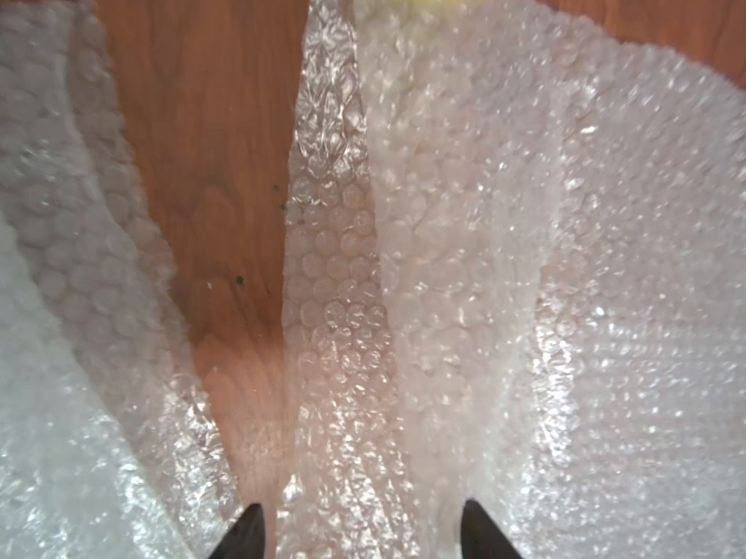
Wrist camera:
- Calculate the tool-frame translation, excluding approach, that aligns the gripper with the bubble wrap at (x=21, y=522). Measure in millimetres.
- Left 133 millimetres, down 41 millimetres.
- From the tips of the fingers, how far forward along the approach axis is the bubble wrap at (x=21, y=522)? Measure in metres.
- 0.024 metres.
